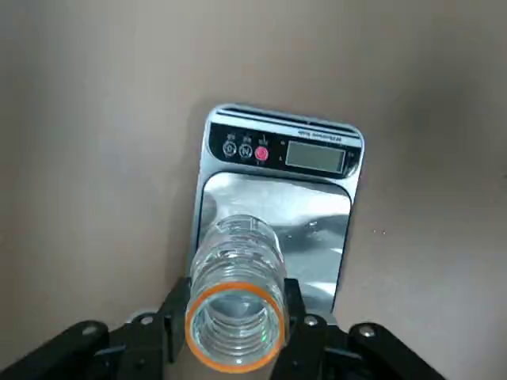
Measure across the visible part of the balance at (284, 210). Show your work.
Actual size ≈ 14.6 cm
Endpoints: (196, 193), (348, 223)
Size in the image = √((348 - 196)² + (223 - 193)²) = 155 px
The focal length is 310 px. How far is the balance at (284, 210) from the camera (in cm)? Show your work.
Distance from the camera = focal length × actual size / size in the image = 310 × 14.6 / 155 = 29.2 cm
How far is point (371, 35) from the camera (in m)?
0.29
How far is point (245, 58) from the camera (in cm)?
28.1
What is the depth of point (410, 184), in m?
0.32
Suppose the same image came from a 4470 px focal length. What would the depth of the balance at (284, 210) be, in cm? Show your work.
Distance from the camera = focal length × actual size / size in the image = 4470 × 14.6 / 155 = 421.0 cm
